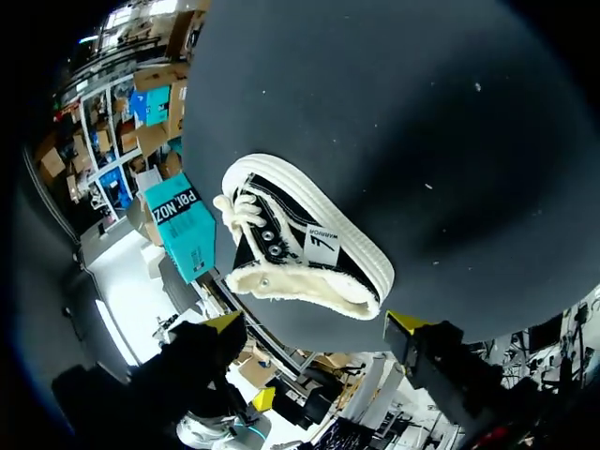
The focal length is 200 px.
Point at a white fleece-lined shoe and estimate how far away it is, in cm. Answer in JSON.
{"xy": [301, 248], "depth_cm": 18.9}
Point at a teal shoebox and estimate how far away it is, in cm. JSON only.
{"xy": [186, 225], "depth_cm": 43.3}
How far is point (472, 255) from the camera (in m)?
0.138
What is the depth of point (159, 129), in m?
1.008
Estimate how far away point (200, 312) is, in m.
2.558
